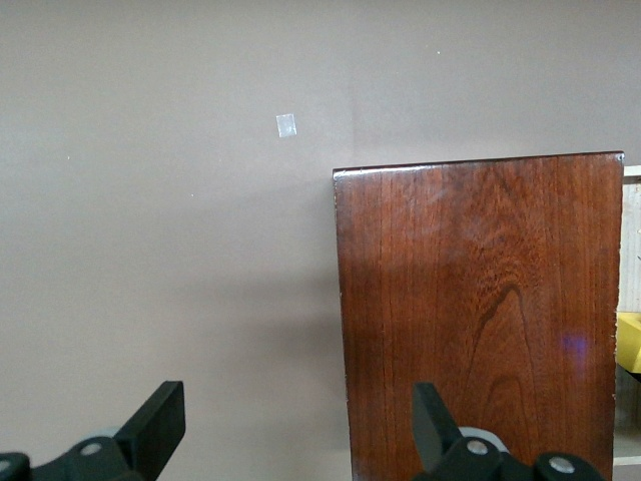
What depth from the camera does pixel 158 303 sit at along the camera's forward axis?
1.882ft

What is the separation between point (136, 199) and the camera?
554mm

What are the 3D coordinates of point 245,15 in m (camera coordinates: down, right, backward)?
(-0.309, -0.105, -0.519)

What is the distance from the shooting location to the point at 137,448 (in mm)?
115

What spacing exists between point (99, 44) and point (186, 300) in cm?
37.3

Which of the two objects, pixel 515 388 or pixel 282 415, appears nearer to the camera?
pixel 515 388

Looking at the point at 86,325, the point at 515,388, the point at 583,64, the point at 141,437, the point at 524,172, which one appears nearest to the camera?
the point at 141,437

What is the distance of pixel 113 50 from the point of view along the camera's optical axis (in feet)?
1.728

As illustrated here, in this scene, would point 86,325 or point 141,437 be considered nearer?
point 141,437

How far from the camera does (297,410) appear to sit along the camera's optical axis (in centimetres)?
59.3

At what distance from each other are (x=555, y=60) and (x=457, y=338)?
1.378 feet

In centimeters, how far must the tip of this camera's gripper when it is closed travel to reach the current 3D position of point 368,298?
19.8

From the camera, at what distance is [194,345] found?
58.2cm

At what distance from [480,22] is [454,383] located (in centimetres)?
46.4

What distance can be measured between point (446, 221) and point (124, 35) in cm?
49.7

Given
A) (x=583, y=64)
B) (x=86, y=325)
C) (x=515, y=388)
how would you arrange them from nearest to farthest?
(x=515, y=388)
(x=583, y=64)
(x=86, y=325)

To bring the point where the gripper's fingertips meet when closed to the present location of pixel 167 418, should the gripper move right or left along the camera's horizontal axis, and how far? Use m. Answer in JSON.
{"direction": "left", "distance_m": 0.045}

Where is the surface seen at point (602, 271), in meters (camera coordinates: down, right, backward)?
(0.024, 0.254, -0.350)

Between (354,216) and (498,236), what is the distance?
0.428 feet

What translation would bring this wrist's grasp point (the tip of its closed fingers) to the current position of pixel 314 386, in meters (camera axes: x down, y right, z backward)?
(0.152, -0.003, -0.424)

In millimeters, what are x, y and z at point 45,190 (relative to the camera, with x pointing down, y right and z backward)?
(-78, -400, -553)

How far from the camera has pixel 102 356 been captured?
586 millimetres

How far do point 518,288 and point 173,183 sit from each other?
45.6cm

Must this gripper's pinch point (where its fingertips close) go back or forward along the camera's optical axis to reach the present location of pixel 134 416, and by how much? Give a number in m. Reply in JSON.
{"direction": "back", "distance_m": 0.040}

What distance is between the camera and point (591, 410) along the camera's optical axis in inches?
14.52

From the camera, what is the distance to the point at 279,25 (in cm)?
52.0

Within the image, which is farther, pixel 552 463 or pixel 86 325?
pixel 86 325
